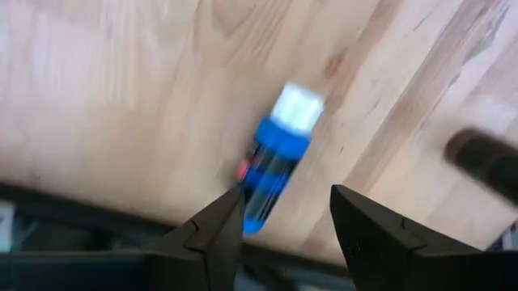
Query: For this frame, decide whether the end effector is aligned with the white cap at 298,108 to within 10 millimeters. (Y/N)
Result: N
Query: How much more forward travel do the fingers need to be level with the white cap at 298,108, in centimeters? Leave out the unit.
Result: 7.3
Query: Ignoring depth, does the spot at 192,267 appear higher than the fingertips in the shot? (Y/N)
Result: N
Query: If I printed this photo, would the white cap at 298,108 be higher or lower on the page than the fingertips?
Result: higher
